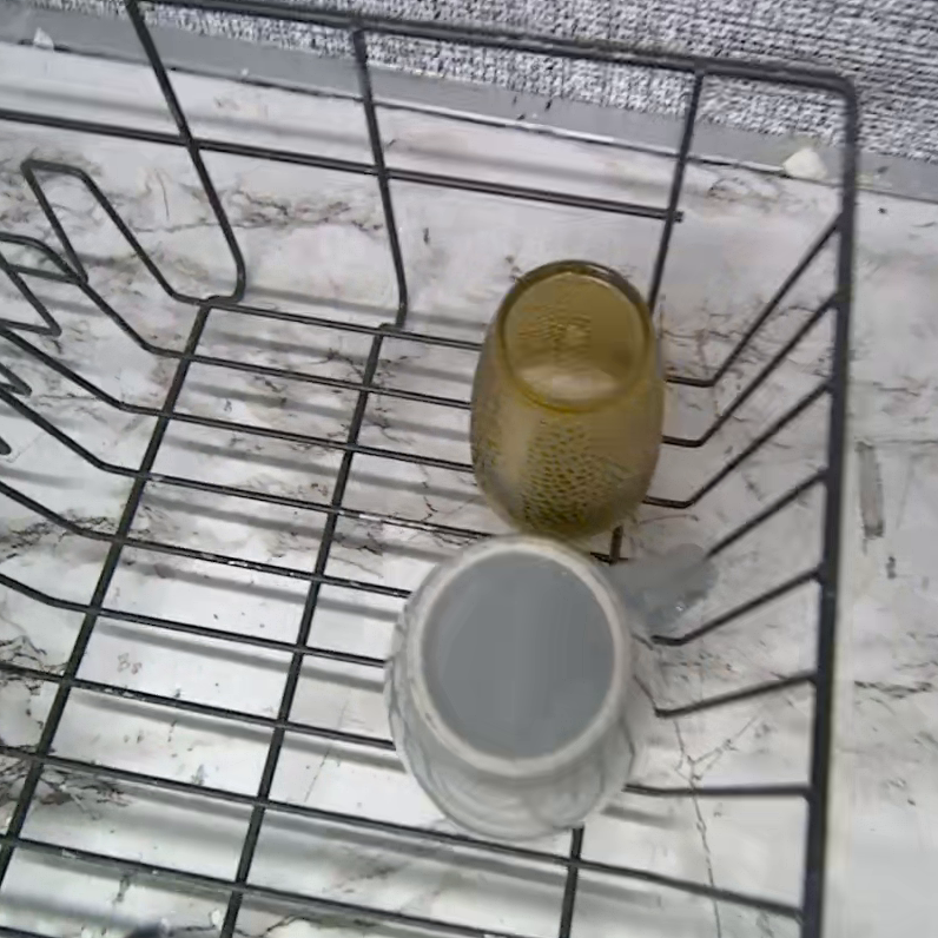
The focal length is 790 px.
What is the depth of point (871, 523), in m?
0.33
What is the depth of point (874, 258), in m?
0.37
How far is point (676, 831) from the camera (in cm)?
29.1
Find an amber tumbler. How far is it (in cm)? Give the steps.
Pixel: (570, 354)
Edge pixels: (474, 390), (662, 407)
Span in pixels = sqrt((662 - 474)^2 + (407 - 390)^2) = 189 px
Physical span ≈ 5.8 cm
Depth = focal length * physical span / span in pixels = 790 * 5.8 / 189 = 24.2 cm
